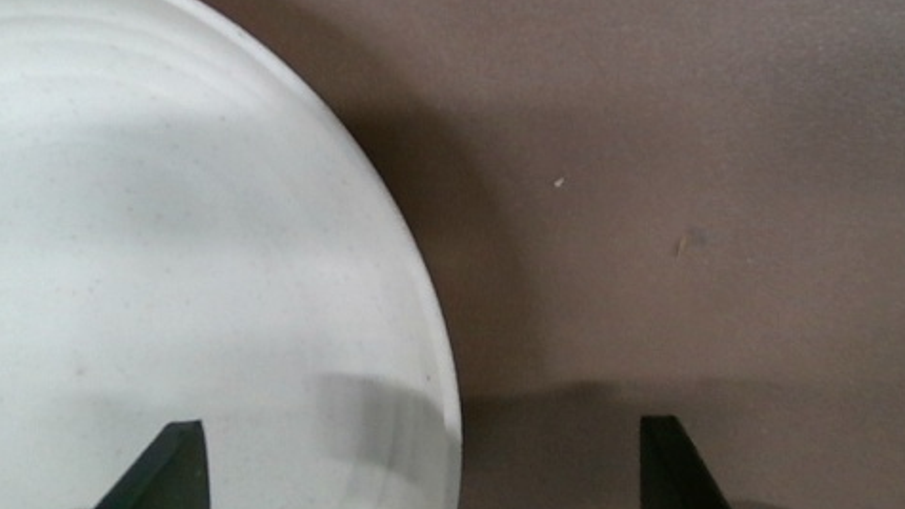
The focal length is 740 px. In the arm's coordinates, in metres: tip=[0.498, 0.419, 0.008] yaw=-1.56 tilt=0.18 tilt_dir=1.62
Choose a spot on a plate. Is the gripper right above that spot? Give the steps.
Plate: pixel (128, 231)
Where the gripper would land: (425, 431)
Error right in the picture ≈ -0.074 m
Error up in the picture ≈ 0.043 m
Picture right, in the arm's axes = (cos(yaw), sin(yaw)) = (cos(-1.56), sin(-1.56)) = (0.011, -1.000)
Picture up, in the arm's axes = (-sin(yaw), cos(yaw)) = (1.000, 0.011)
Move = error right × picture right + error up × picture up = -0.074 × (0.011, -1.000) + 0.043 × (1.000, 0.011) = (0.042, 0.074) m
Target = tip + move = (0.498, 0.419) + (0.042, 0.074) = (0.540, 0.493) m
Distance to move = √(0.042² + 0.074²) = 0.085 m
Lined up (within 0.02 m)? 0.085 ≥ 0.02, so no
